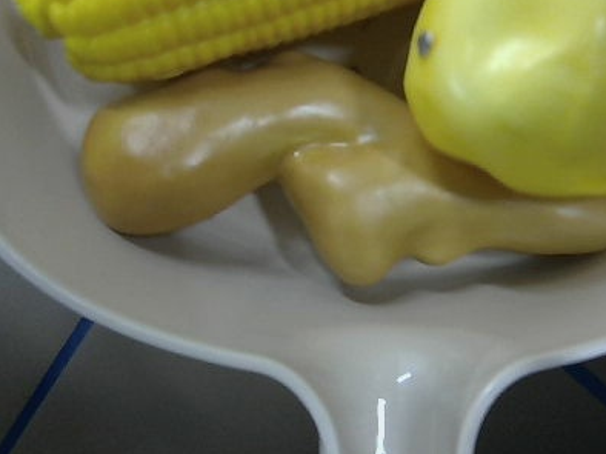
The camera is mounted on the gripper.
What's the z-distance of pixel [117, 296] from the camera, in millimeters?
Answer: Around 147 mm
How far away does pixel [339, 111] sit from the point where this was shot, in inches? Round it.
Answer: Around 6 in
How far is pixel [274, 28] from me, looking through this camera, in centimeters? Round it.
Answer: Around 16 cm
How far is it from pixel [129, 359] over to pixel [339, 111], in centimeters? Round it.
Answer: Around 40 cm
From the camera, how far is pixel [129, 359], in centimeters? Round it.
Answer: Around 52 cm
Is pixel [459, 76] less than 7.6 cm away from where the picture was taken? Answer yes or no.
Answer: No
